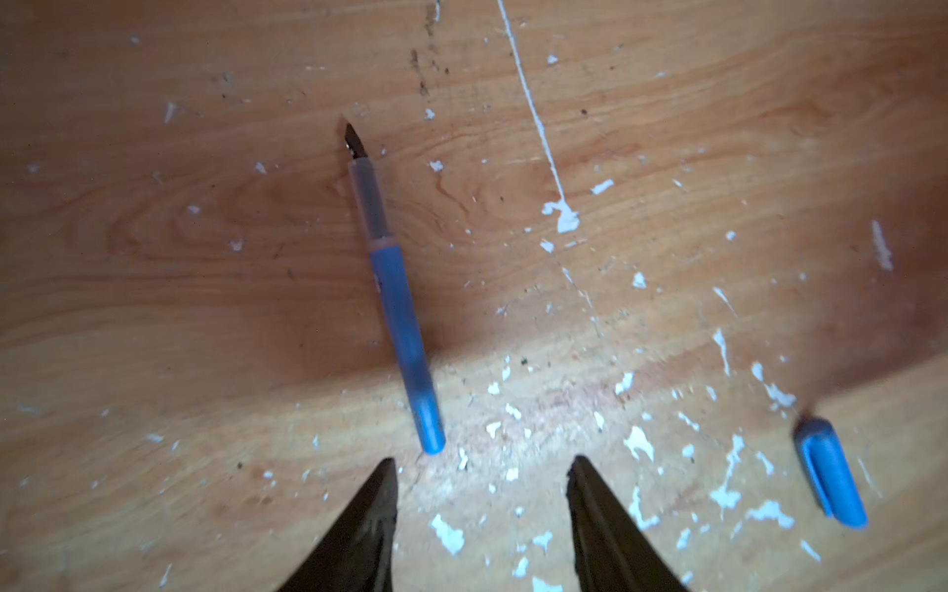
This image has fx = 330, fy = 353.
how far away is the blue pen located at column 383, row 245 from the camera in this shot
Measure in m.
~0.122 meters
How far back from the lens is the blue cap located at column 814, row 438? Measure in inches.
~6.6 inches
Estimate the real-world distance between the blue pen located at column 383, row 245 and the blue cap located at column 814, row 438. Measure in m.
~0.226 meters
